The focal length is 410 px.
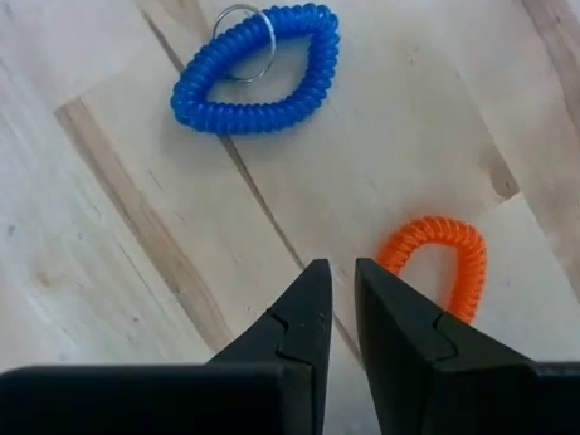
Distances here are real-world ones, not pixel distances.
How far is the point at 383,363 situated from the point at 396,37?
0.381 feet

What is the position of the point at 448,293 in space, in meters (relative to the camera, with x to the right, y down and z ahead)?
(0.061, 0.029, 0.155)

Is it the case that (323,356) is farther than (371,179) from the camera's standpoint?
No

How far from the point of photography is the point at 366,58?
0.476 ft

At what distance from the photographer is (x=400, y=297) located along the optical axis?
80 millimetres

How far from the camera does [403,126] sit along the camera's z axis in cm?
14.8

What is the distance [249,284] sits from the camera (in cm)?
15.1

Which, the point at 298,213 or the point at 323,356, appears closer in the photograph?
the point at 323,356

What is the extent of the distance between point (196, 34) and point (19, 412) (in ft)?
0.434

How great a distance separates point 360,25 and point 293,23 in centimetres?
2.5

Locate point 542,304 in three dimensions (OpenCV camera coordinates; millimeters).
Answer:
(100, 35, 157)

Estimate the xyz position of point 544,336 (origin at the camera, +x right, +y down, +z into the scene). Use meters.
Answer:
(0.101, 0.047, 0.158)

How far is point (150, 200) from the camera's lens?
0.482 ft

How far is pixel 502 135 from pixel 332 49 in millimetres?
71

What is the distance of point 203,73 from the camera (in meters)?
0.136

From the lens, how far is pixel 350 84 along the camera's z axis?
146mm

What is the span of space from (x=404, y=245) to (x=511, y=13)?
0.095 meters

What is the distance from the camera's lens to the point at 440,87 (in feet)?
0.483

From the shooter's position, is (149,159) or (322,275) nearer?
(322,275)

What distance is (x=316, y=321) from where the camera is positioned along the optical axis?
2.82 inches

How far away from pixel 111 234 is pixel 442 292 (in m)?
0.123
